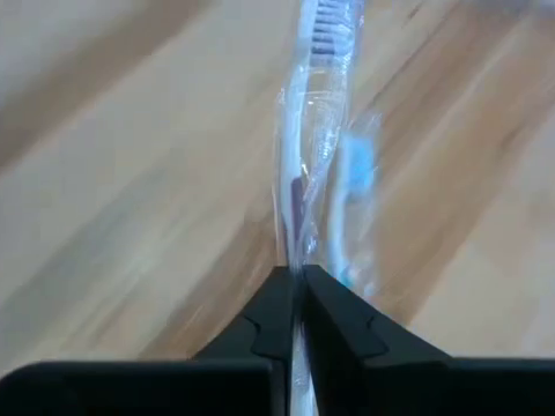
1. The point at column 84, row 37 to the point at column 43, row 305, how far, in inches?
5.1 inches
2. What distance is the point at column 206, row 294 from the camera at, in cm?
15.4 centimetres
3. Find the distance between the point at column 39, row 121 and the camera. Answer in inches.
6.5 inches
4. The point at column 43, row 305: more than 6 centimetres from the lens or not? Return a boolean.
true
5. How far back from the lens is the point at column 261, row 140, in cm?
18.0 centimetres
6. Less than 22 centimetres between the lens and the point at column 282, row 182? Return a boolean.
true
